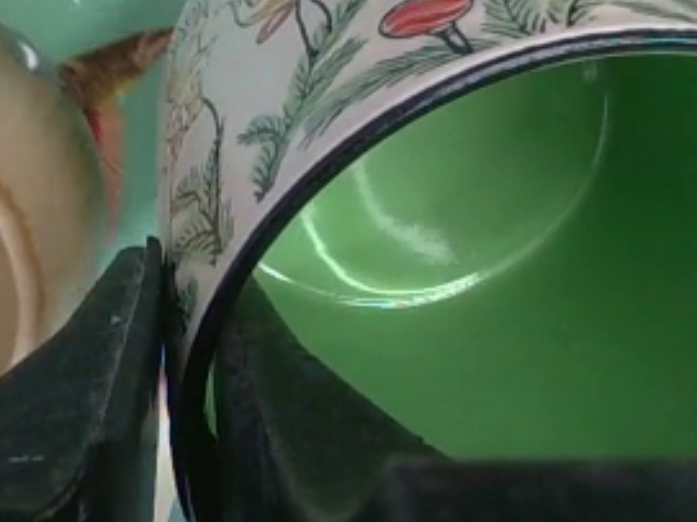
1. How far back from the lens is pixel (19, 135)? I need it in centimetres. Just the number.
18.4
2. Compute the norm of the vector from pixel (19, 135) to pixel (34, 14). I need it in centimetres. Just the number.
7.5
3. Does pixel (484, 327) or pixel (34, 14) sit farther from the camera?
pixel (34, 14)
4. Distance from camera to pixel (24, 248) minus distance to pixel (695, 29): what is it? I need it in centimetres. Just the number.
6.7
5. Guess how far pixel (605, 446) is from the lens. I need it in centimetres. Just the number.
17.6
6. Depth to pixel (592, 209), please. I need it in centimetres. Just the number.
19.7
